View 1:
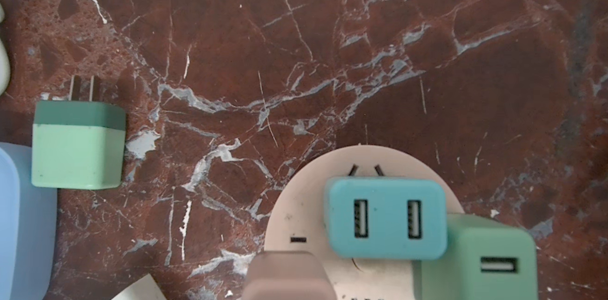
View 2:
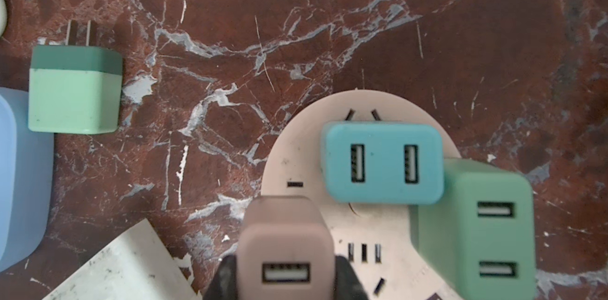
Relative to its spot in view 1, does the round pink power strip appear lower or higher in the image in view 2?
higher

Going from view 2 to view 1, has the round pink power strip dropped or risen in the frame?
dropped

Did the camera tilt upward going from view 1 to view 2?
no

